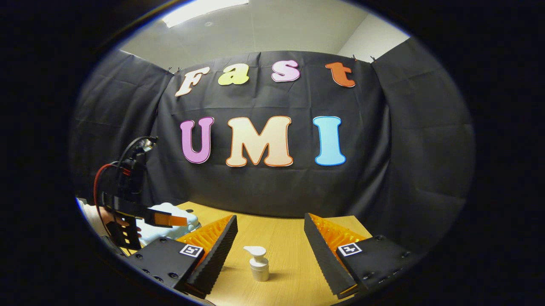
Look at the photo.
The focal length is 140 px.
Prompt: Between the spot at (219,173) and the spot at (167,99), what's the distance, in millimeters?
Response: 960

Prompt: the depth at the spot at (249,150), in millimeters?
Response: 740

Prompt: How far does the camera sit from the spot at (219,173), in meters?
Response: 0.753

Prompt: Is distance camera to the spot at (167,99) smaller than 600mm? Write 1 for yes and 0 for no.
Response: 0

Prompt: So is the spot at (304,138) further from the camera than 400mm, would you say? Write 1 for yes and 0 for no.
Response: 1

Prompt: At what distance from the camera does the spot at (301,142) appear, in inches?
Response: 28.4

